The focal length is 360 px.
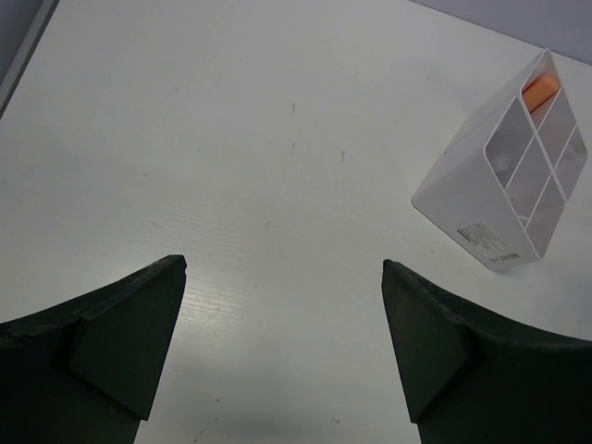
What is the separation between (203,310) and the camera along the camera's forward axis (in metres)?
0.357

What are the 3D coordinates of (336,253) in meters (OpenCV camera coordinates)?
(0.045, 0.032, 0.411)

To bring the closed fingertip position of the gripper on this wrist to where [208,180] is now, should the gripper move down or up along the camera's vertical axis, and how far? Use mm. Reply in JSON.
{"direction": "up", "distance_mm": 66}

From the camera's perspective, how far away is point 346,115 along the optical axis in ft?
1.556

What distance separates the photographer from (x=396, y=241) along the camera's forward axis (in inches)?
17.11

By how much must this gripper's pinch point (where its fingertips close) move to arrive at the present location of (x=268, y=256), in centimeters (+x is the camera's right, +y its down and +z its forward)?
(-2.3, 1.7, 24.1)

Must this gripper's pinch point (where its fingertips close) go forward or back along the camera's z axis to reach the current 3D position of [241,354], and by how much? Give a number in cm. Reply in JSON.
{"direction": "forward", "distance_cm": 20.4}

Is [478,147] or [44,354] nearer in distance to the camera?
[44,354]

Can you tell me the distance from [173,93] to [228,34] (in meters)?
0.118

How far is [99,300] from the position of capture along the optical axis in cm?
9.6

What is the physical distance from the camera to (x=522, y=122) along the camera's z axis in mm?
385

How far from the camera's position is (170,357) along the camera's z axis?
0.337 metres

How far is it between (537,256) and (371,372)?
0.218 meters

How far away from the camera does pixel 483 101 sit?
0.548 meters

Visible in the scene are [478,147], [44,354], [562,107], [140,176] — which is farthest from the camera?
[562,107]

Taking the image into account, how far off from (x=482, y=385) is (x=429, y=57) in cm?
58.2

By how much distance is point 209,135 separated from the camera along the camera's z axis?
416mm

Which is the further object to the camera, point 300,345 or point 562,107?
point 562,107

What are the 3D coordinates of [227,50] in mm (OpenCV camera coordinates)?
(-88, -222, 459)

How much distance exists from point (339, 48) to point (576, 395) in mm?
532

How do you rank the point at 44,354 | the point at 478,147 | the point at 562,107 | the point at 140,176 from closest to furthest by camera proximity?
the point at 44,354 → the point at 478,147 → the point at 140,176 → the point at 562,107

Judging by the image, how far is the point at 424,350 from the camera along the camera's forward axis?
0.100 m

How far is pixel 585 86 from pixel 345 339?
623 millimetres

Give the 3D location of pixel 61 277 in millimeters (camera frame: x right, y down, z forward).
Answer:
(-218, 49, 335)

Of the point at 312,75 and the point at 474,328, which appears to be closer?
the point at 474,328

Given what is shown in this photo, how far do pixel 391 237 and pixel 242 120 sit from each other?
0.226 m

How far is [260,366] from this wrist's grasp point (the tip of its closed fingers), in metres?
0.240
